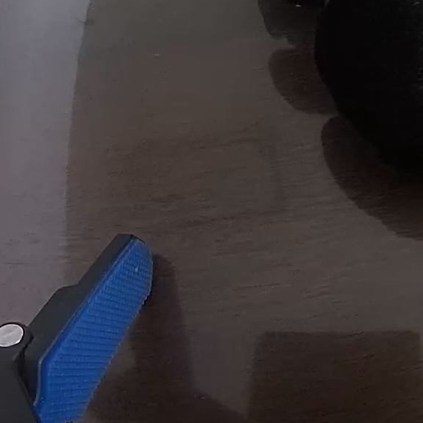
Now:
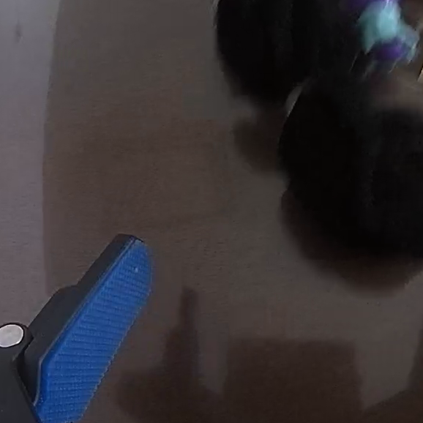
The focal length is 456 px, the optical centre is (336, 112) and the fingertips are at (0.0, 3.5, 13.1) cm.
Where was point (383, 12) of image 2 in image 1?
out of view
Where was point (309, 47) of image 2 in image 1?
out of view
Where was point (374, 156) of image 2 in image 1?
out of view
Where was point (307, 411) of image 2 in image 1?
[351, 387]
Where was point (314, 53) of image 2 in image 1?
out of view
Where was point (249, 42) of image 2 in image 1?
out of view
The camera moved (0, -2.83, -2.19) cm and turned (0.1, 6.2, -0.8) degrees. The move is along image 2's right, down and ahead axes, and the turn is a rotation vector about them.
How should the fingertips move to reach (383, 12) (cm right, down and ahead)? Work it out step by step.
In image 1: out of view, so can't triangulate
Depth ≈ 18.4 cm
Right of the camera = (x - centre x) * depth / focal length = (383 - 336) * 18.4 / 456 = 1.9 cm
Down from the camera = (y - centre y) * depth / focal length = (12 - 112) * 18.4 / 456 = -4.0 cm
From the fingertips = (right, down, depth) - fingertips = (1.9, -4.0, 18.4) - (0.0, 3.5, 13.1) = (1.9, -7.5, 5.3) cm
If I closed now, would that point be between the fingertips? no
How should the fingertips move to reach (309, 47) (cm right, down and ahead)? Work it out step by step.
In image 1: out of view, so can't triangulate
Depth ≈ 17.0 cm
Right of the camera = (x - centre x) * depth / focal length = (309 - 336) * 17.0 / 456 = -1.0 cm
Down from the camera = (y - centre y) * depth / focal length = (47 - 112) * 17.0 / 456 = -2.4 cm
From the fingertips = (right, down, depth) - fingertips = (-1.0, -2.4, 17.0) - (0.0, 3.5, 13.1) = (-1.0, -5.9, 3.9) cm
If I closed now, would that point be between the fingertips? no
